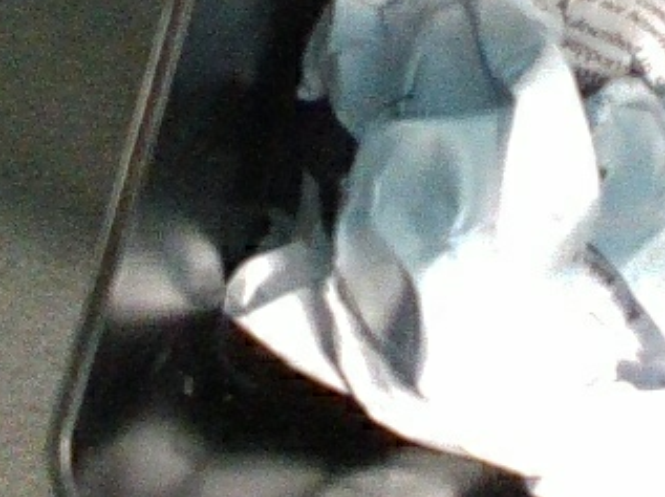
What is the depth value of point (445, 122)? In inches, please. About 5.3 in from the camera.
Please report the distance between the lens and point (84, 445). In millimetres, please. The depth is 110 mm.
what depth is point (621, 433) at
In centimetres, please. It's 14.5 cm away.
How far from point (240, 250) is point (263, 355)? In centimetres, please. That's roughly 1.5 cm.
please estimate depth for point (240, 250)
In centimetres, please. Close to 17.3 cm.
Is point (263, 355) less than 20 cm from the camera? Yes.
